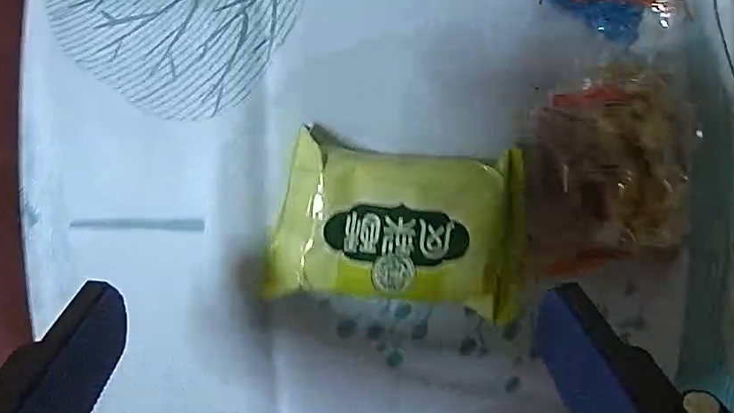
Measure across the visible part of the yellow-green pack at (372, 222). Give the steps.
Physical span ≈ 6.7 cm
Opposite edges: (281, 213), (522, 238)
Span in pixels = √((522 - 281)² + (238 - 213)²) = 242 px
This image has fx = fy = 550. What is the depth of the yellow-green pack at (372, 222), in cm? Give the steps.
Distance = focal length · physical span / span in pixels = 550 · 6.7 / 242 = 15.2 cm
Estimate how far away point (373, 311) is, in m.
0.157
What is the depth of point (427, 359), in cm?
15.6
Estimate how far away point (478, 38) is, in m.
0.160
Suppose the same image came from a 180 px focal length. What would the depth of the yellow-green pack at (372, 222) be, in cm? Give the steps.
Distance = focal length · physical span / span in pixels = 180 · 6.7 / 242 = 5.0 cm
